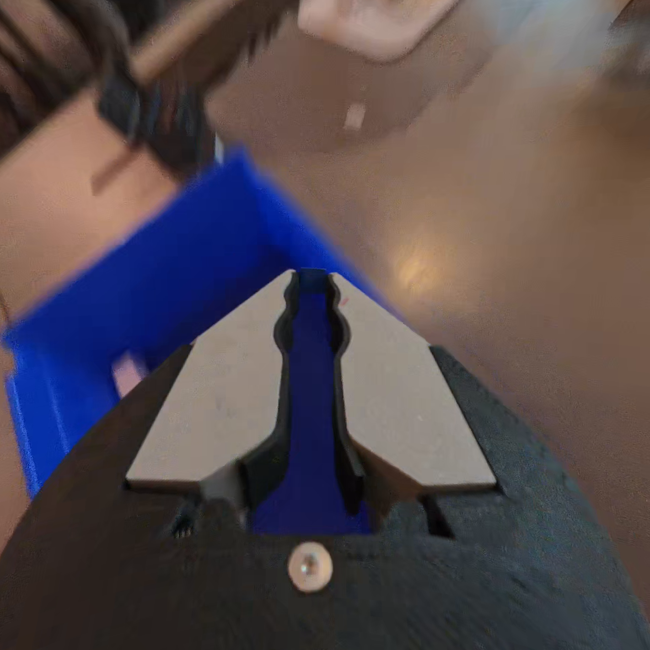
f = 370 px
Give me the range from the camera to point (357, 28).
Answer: 0.398 metres
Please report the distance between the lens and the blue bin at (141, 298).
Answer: 0.286 metres
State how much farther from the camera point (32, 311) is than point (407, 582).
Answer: 0.193 metres
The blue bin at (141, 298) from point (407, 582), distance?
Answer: 0.289 metres
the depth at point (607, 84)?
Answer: 0.312 metres
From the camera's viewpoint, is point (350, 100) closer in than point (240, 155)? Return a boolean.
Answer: False
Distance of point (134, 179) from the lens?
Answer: 0.413 metres
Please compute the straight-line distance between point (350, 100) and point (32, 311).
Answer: 0.343 metres
